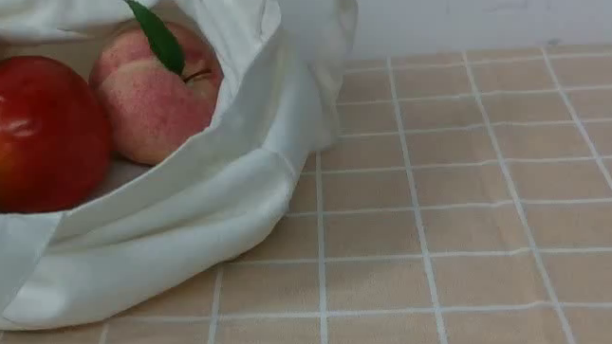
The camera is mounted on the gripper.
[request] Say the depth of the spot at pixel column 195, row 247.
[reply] It's 35.6 cm away.
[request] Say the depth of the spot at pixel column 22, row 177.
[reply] It's 38.6 cm away.
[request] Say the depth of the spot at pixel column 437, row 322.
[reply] It's 35.5 cm away.
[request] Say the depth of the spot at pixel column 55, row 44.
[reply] It's 46.3 cm away.
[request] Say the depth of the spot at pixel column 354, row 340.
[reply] It's 34.4 cm away.
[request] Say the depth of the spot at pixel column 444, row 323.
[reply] It's 35.5 cm away.
